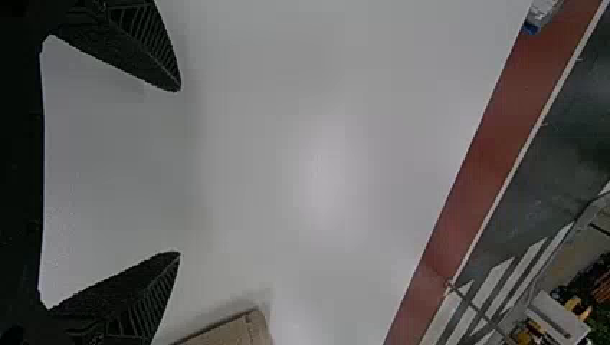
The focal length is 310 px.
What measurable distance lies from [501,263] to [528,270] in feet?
5.46

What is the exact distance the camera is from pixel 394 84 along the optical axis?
0.29 m

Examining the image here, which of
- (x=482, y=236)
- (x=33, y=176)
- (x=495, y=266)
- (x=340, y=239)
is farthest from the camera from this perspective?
(x=495, y=266)

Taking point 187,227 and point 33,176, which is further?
point 187,227

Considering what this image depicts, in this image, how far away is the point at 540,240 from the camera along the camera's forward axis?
443.5cm

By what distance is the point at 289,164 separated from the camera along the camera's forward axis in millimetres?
274

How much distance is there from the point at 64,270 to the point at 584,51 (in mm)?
3105

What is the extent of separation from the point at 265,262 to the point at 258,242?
3.4 centimetres

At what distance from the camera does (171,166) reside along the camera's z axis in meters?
0.22

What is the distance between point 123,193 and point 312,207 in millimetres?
173

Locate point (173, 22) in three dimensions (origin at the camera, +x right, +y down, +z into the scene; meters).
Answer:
(-0.075, -0.085, 0.176)

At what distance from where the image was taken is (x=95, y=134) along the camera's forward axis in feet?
0.61

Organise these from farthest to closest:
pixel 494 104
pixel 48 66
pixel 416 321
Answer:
pixel 416 321 → pixel 494 104 → pixel 48 66

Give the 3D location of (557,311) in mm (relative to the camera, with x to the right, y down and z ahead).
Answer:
(4810, 2675, 5883)

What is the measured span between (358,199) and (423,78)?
0.14m

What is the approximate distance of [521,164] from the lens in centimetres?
264.6

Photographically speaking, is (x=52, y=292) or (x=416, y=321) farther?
(x=416, y=321)

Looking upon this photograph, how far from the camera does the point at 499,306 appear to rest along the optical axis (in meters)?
5.38

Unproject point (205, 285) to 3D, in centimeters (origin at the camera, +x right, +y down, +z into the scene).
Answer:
(-9.6, 11.0, 29.8)

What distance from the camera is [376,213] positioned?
0.39 meters

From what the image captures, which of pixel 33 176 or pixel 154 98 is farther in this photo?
pixel 154 98

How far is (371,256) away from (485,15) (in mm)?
316

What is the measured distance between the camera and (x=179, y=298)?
0.29 meters
